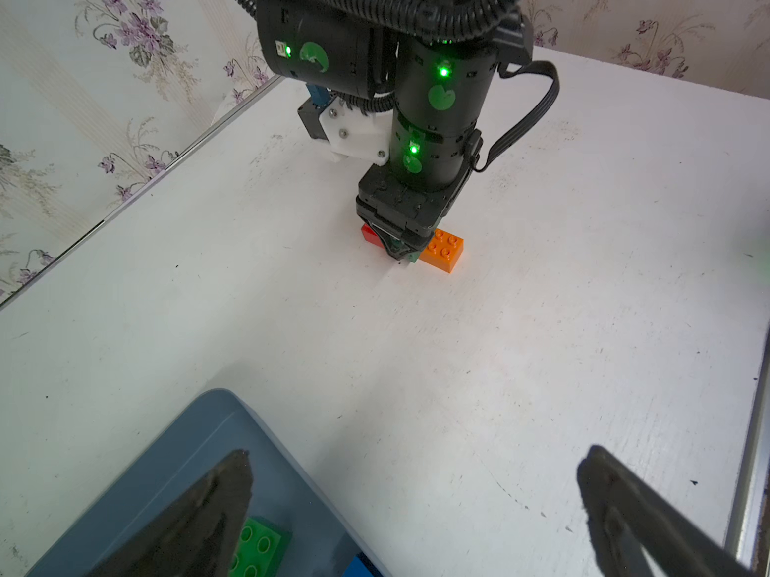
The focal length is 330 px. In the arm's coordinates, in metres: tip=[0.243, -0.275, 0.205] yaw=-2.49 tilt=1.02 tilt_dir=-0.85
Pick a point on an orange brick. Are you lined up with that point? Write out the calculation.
Orange brick: at (443, 250)
Spot straight below the gripper: (446, 481)
Gap right in the picture ≈ 0.007 m
Gap up in the picture ≈ 0.190 m
Picture right, in the arm's axes = (cos(yaw), sin(yaw)) = (cos(-2.49), sin(-2.49)) = (-0.795, -0.606)
Picture up, in the arm's axes = (-sin(yaw), cos(yaw)) = (0.606, -0.795)
Move = gap right × picture right + gap up × picture up = 0.007 × (-0.795, -0.606) + 0.190 × (0.606, -0.795) = (0.110, -0.155) m
Target = tip + move = (0.243, -0.275) + (0.110, -0.155) = (0.353, -0.430) m
Distance to move = √(0.110² + (-0.155)²) = 0.190 m
Lined up (within 0.02 m)? 0.190 ≥ 0.02, so no
